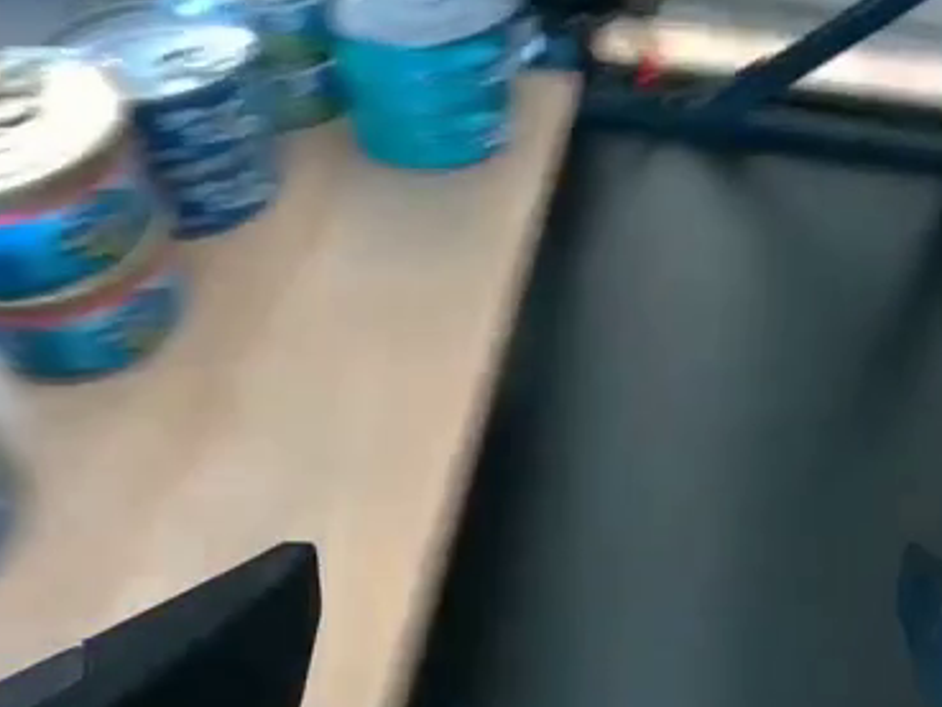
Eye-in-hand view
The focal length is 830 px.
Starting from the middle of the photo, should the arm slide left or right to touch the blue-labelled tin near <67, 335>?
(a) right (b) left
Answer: (b)
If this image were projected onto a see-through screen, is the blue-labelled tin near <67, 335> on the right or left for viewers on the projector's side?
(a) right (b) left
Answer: (b)
